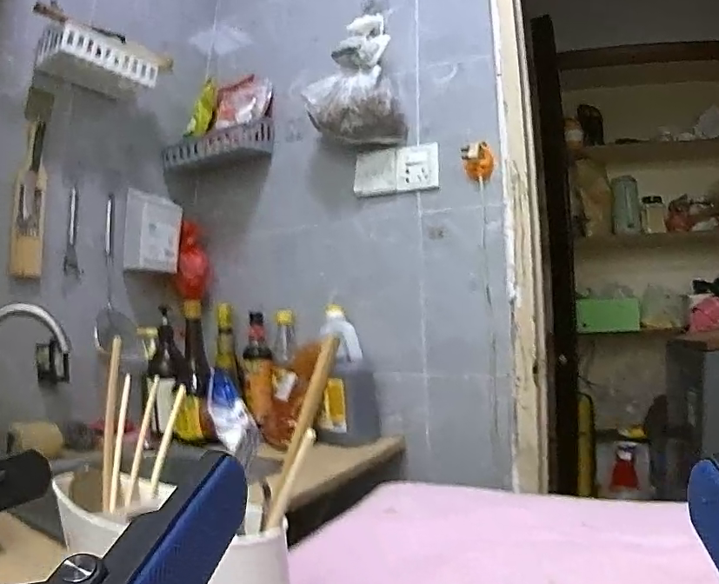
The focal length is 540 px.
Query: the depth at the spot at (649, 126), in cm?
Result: Close to 195.3 centimeters.
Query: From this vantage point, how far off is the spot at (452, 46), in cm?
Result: Approximately 96.7 centimeters.
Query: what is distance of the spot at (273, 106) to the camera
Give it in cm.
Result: 115.7 centimeters, roughly.
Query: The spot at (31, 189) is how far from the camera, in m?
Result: That's 0.845 meters.
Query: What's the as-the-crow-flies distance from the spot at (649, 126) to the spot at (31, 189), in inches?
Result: Around 86.3 inches.
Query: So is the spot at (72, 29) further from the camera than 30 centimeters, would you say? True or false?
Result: True
